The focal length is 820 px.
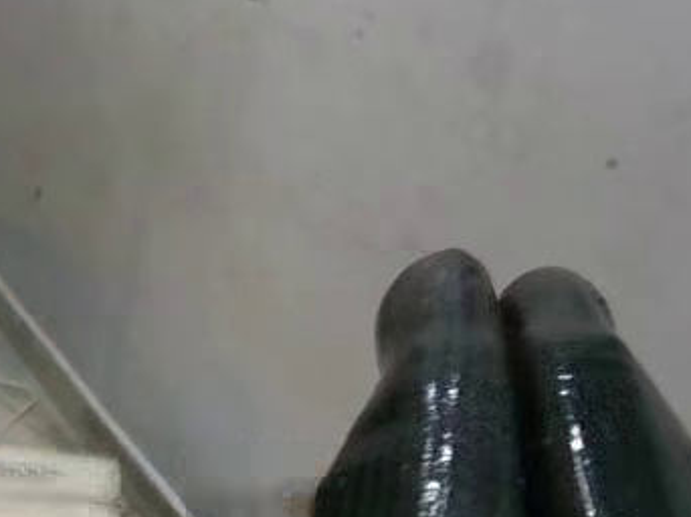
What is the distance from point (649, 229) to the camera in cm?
75.5

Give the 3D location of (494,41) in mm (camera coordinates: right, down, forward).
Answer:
(160, -232, 873)

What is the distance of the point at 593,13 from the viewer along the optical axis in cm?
79.4

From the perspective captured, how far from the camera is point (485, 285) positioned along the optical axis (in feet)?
0.30

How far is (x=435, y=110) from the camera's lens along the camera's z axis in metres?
0.93

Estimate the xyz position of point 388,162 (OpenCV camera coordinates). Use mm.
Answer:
(54, -113, 975)

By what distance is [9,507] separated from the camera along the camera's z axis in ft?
3.54

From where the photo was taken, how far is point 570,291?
3.52 inches

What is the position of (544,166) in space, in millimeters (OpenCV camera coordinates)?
(206, -95, 834)

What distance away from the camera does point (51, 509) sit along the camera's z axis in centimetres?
109.6

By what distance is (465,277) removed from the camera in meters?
0.09

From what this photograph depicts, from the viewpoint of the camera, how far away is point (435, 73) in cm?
92.6

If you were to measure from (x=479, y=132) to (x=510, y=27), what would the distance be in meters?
0.11

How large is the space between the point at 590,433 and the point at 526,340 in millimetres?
16
